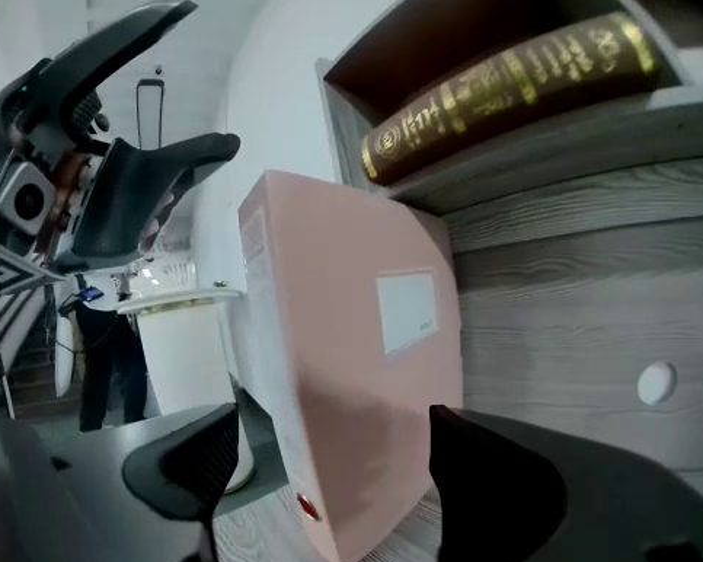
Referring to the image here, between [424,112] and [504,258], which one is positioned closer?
[424,112]

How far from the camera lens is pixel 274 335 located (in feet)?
0.337

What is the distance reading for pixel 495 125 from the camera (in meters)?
0.115

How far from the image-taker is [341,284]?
0.379ft

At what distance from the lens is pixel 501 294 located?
24.4 cm

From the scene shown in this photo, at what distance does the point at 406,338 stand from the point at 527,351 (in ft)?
0.663

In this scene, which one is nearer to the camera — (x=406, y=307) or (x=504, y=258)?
(x=406, y=307)

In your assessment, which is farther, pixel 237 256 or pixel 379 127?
pixel 237 256

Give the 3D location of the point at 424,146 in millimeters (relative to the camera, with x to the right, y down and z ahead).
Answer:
(54, -98, 147)

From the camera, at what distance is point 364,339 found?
119 mm

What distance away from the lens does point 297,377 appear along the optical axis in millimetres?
99

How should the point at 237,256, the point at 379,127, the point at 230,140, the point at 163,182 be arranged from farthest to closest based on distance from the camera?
1. the point at 237,256
2. the point at 379,127
3. the point at 230,140
4. the point at 163,182

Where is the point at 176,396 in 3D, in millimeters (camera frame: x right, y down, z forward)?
(-567, 371, 532)

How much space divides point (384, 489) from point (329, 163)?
1.835 feet

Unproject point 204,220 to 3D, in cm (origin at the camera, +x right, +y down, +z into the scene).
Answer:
(-155.6, -68.1, 204.8)

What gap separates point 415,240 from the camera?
6.04 inches

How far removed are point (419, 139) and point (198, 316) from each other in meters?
0.756

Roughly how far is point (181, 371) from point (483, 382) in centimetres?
79.8

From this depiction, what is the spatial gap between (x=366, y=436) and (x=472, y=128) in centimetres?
20.4

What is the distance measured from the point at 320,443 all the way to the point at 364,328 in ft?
0.247

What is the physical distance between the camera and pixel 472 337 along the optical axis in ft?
0.898

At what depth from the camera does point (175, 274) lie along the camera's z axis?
3357 mm

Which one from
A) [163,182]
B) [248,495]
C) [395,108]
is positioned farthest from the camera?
[248,495]
